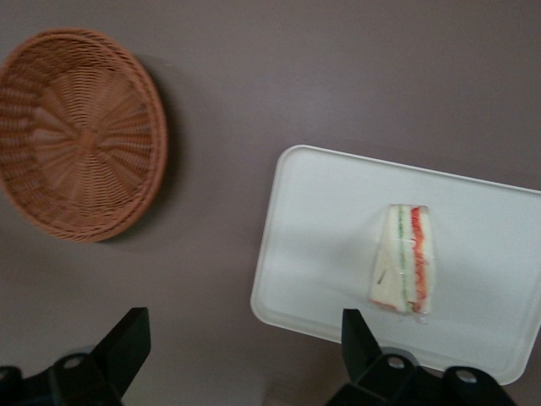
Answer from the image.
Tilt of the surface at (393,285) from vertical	37°
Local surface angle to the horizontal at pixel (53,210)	53°
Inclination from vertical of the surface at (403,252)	56°
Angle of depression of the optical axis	78°
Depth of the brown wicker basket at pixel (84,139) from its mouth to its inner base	0.046 m
